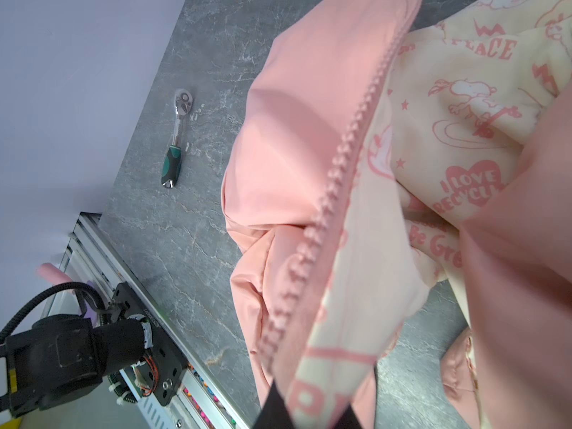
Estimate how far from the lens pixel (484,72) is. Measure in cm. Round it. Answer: 16
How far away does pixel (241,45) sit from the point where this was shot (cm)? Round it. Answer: 38
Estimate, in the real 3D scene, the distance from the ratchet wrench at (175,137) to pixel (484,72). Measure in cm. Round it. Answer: 41
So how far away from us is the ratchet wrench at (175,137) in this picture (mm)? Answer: 410
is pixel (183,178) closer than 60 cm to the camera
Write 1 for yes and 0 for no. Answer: 1
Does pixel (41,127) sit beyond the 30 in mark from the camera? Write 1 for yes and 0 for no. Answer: 0
